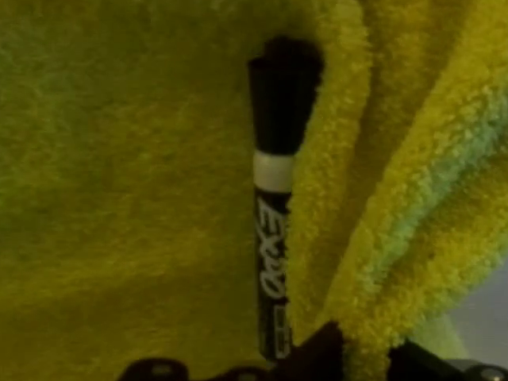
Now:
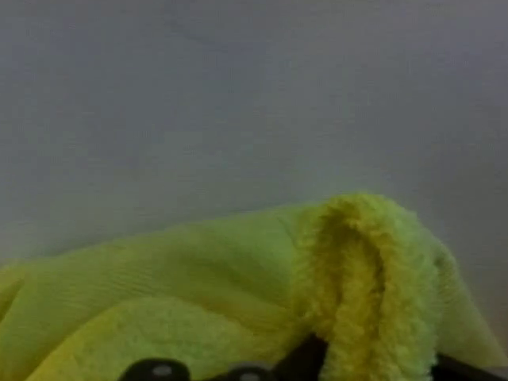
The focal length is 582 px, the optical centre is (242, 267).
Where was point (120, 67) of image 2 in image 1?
out of view
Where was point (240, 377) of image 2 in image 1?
on the gripper
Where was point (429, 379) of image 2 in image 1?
on the gripper
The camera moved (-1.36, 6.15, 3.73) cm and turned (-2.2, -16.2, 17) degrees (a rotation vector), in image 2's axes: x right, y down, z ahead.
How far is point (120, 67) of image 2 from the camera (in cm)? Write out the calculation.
Same point in image 1: out of view, so can't triangulate
Depth ≈ 17.0 cm
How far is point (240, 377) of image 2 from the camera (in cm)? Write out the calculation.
Same point in image 1: it moves with the camera, so can't triangulate
Depth ≈ 12.2 cm
